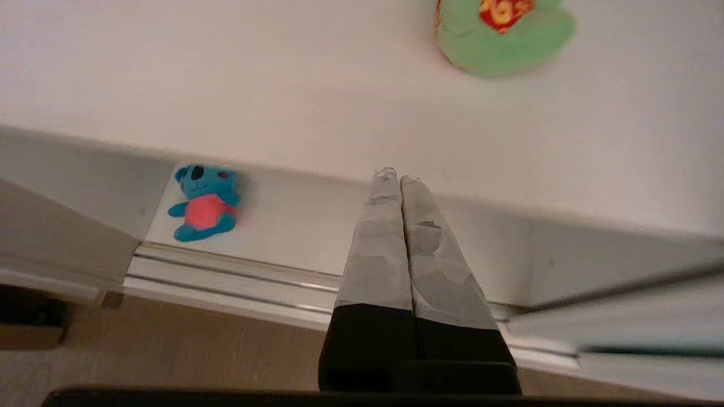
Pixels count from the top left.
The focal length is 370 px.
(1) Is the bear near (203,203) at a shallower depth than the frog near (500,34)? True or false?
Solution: False
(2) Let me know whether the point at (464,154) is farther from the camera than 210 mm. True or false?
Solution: True
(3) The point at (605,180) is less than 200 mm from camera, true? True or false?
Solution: False
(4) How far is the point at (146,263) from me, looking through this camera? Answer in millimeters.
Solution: Somewhere near 728 mm.
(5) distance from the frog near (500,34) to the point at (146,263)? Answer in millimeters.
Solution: Approximately 747 mm.
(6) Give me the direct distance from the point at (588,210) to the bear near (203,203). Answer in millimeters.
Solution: It comes to 628 mm.
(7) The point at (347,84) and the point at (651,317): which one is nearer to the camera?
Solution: The point at (347,84), I think.
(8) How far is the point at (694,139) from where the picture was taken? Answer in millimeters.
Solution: It's about 310 mm away.
